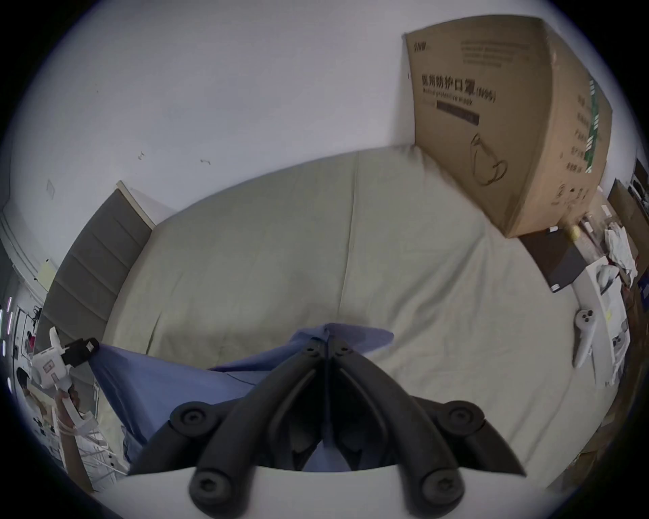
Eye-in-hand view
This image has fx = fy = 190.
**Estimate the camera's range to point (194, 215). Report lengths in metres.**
About 0.718 m

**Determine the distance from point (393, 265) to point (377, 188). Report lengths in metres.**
About 0.264 m

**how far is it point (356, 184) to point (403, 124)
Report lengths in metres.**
About 0.425 m

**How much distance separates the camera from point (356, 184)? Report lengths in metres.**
About 0.538 m

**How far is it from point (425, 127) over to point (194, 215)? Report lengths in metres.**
About 1.023 m

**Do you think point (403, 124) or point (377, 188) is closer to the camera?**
Point (377, 188)

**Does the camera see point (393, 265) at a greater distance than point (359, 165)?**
No

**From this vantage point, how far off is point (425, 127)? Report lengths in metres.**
About 0.550 m

